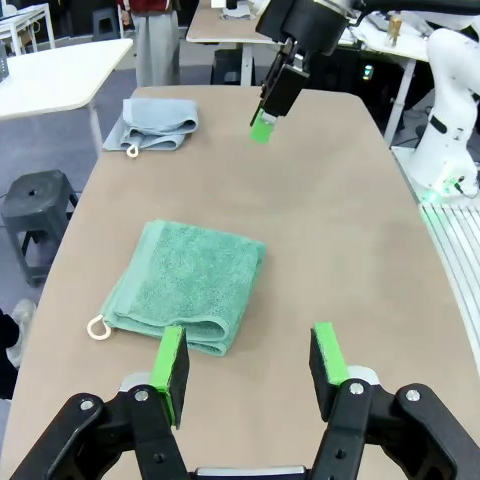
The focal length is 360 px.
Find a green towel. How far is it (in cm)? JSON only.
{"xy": [188, 287], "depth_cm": 47.1}
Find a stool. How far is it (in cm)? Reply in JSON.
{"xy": [42, 200], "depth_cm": 125.2}
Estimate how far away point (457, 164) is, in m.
0.795
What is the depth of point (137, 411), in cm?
9.0
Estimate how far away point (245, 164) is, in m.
0.661
